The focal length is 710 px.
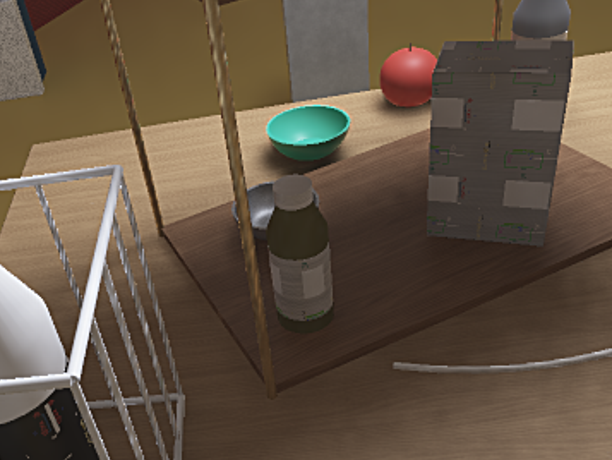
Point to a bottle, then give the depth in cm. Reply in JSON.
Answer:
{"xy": [299, 258], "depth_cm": 55.5}

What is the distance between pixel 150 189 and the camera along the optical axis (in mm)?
720

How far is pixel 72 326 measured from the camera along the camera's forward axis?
0.645 metres

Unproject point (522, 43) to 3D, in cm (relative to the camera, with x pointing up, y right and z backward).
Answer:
(15.3, 17.7, -63.3)

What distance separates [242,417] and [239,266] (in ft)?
0.590

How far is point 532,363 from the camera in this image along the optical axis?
1.857ft

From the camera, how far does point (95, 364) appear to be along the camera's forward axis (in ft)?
1.974

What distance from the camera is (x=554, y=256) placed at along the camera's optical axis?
2.169ft

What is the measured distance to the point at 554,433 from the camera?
1.698 ft

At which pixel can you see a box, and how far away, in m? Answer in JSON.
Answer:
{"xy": [496, 138], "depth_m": 0.625}

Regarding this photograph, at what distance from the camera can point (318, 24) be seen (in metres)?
2.200

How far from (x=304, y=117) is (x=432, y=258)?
304mm

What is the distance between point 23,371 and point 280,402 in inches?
9.72

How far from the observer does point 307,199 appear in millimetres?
541

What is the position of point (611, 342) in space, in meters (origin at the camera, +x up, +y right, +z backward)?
(-0.089, 0.236, -0.586)
